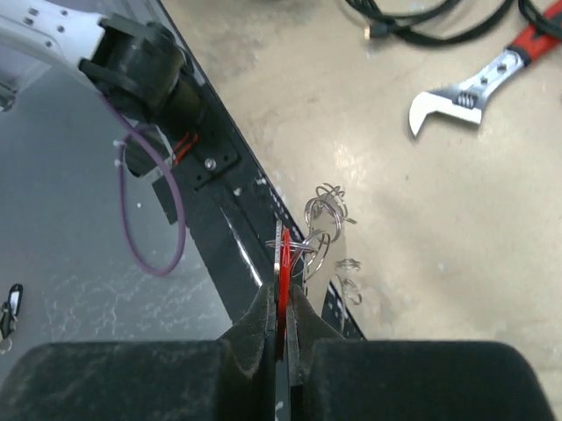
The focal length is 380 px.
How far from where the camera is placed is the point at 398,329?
0.35m

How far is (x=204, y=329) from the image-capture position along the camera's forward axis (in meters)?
0.41

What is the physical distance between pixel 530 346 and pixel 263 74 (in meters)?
0.40

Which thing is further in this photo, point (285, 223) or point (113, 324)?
point (113, 324)

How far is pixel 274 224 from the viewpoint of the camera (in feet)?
1.38

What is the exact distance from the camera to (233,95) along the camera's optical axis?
488mm

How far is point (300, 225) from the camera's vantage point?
412mm

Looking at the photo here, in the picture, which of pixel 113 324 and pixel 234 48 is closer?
pixel 113 324

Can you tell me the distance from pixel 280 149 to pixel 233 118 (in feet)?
0.27

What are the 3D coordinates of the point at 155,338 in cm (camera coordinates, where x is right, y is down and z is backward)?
(-14.4, 14.7, -43.9)

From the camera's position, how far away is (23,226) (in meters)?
0.55

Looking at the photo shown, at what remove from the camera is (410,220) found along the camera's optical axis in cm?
37.4

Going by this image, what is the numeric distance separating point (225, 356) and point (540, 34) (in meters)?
0.45

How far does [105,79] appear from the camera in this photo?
1.166 feet

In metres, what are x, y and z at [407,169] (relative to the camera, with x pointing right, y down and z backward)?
(0.129, -0.042, -0.387)

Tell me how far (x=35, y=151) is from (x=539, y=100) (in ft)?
2.16

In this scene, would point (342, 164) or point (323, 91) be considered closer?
point (342, 164)
